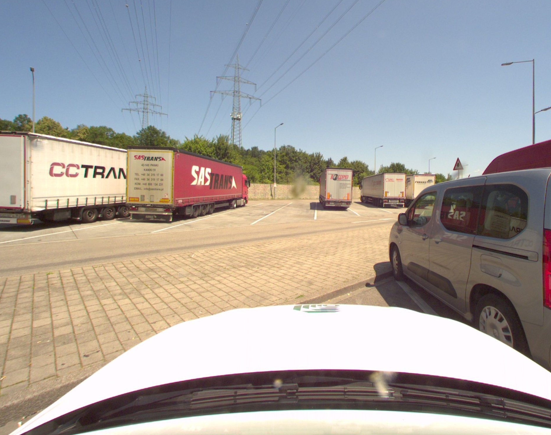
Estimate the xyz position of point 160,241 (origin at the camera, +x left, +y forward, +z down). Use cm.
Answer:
(379, 1031, 77)

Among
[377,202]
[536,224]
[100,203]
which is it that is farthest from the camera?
[377,202]

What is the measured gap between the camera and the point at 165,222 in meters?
16.9

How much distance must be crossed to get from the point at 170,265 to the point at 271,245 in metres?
2.88

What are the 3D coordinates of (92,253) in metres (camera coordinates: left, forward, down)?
(4.75, 8.34, 0.91)

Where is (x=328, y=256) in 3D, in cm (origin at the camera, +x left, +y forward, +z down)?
(-127, 665, 89)

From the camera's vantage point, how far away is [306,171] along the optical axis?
5824cm

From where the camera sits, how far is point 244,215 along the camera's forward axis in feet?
69.3

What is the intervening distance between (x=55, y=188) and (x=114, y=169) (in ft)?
12.5

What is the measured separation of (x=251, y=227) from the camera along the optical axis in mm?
14412

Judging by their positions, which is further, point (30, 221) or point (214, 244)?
point (30, 221)

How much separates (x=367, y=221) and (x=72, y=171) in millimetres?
15111

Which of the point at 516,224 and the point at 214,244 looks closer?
the point at 516,224

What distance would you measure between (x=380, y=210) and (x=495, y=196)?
26.3m

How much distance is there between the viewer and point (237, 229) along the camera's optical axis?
13919mm

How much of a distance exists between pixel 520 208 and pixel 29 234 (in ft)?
51.6

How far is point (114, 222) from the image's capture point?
1691 cm

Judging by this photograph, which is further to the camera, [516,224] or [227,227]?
[227,227]

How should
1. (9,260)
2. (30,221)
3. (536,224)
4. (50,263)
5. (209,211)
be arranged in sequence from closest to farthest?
(536,224) < (50,263) < (9,260) < (30,221) < (209,211)

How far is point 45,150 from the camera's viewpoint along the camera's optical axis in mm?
13336

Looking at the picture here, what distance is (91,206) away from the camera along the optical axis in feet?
52.8

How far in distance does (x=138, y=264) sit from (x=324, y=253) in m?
3.99

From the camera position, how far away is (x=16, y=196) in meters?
12.9
